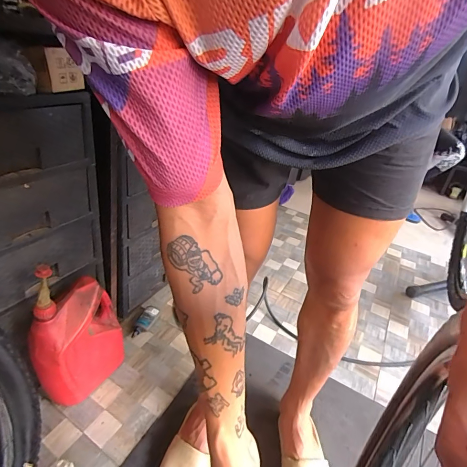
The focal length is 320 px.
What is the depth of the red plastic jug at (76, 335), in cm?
83.4
